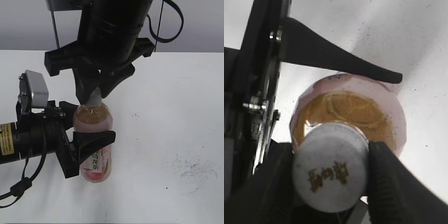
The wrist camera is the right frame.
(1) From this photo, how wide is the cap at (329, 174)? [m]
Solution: 0.026 meters.
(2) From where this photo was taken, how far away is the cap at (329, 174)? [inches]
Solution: 4.2 inches.
